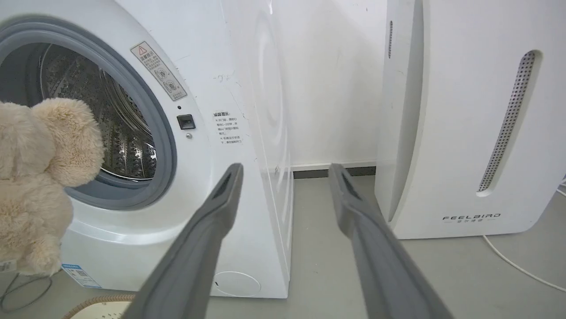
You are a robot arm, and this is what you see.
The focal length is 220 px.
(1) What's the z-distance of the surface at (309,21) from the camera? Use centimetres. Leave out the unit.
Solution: 65.9
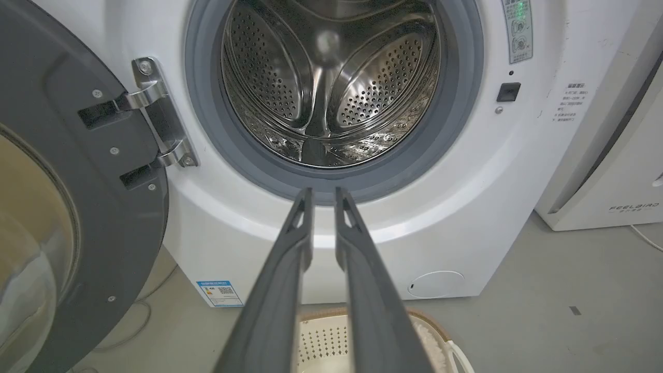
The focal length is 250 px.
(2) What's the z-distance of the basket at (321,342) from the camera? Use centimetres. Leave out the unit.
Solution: 46.6
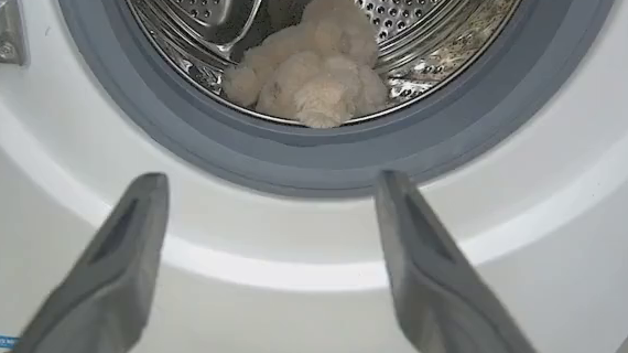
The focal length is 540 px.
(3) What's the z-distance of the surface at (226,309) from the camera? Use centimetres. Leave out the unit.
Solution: 45.1
